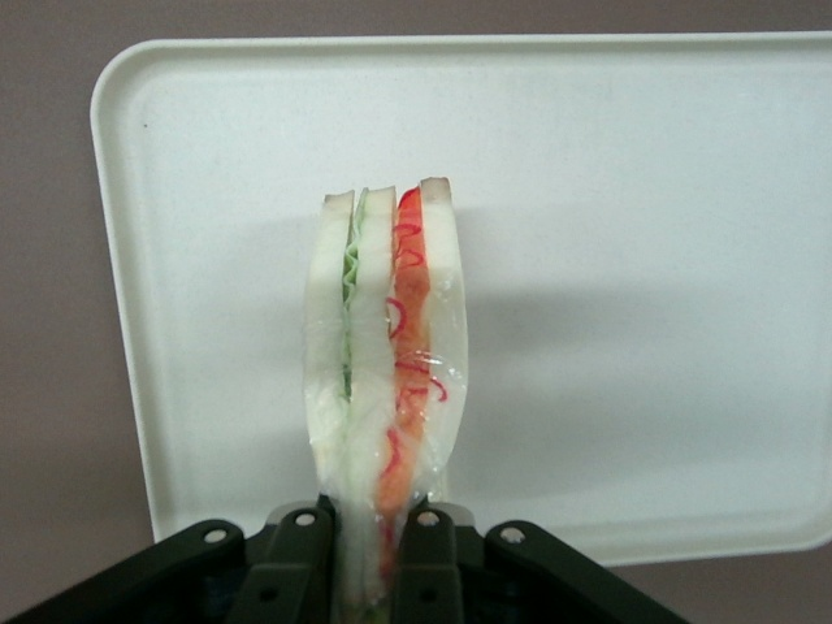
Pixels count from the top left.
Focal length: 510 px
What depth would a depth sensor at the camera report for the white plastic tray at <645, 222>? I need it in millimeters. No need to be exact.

The estimated depth of the white plastic tray at <645, 222> from the camera is 252 millimetres.

